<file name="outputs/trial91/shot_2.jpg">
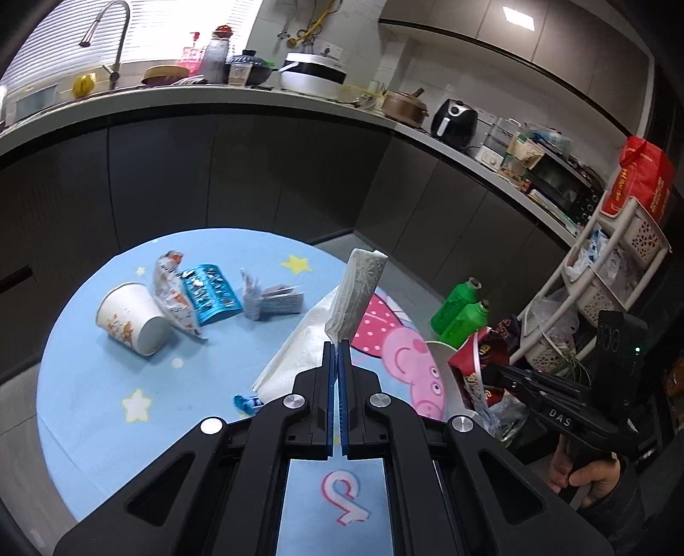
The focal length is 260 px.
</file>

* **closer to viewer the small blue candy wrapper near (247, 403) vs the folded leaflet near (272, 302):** the small blue candy wrapper
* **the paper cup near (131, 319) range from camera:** 0.22 meters
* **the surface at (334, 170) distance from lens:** 1.18 meters
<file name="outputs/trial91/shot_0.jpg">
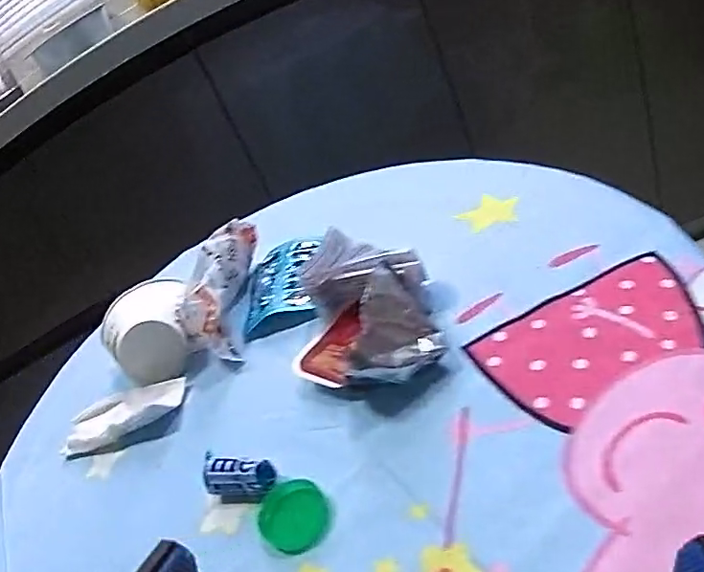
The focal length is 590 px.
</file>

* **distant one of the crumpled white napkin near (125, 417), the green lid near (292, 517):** the crumpled white napkin
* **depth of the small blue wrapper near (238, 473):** 0.29 meters
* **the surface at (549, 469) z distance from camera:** 0.23 meters
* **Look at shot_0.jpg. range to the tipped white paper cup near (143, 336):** 0.40 meters
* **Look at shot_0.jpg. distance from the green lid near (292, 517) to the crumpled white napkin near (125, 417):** 0.17 meters
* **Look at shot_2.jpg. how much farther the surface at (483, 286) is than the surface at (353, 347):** 0.92 meters
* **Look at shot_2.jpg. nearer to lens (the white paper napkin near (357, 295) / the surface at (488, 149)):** the white paper napkin near (357, 295)
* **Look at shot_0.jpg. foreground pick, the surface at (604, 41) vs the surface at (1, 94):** the surface at (604, 41)
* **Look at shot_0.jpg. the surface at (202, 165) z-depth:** 0.93 meters
